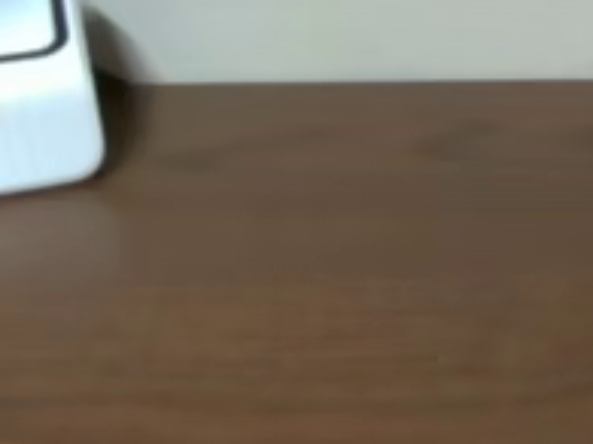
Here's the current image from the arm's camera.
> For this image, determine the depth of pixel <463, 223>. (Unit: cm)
~46.1 cm.
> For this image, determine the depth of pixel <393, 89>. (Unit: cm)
~60.2 cm.
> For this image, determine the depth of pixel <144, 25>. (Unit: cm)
~62.2 cm.
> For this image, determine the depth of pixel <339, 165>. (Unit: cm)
~52.0 cm.
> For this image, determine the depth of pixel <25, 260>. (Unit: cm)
~46.8 cm.
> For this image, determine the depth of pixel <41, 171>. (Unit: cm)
~51.6 cm.
